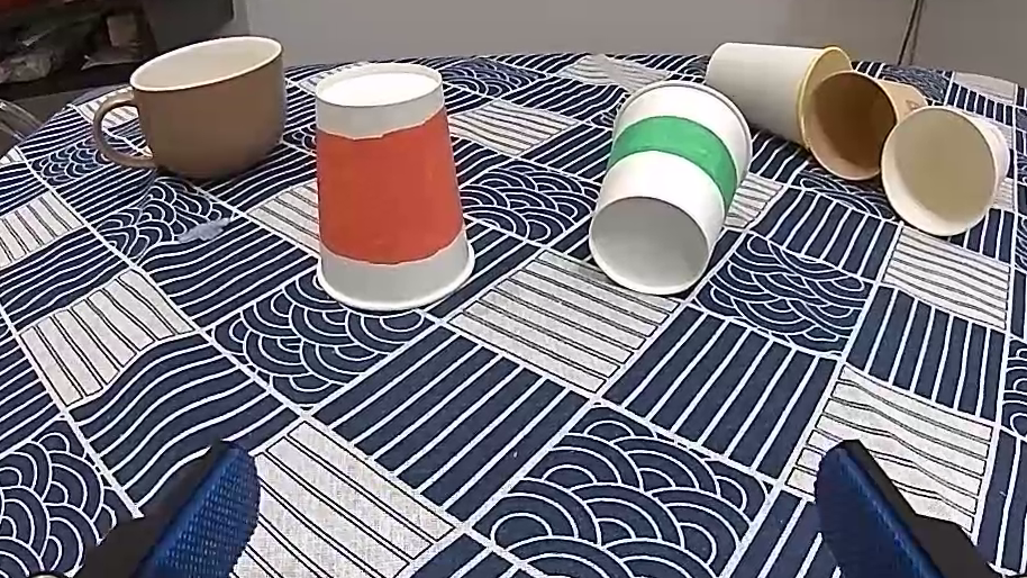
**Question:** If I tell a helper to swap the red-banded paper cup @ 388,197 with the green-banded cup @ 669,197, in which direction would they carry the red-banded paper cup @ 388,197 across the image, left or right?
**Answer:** right

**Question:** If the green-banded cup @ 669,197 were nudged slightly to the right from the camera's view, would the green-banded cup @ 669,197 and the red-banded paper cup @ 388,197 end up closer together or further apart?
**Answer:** further apart

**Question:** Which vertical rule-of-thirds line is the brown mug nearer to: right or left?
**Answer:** left

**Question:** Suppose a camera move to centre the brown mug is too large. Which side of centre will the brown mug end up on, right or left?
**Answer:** right

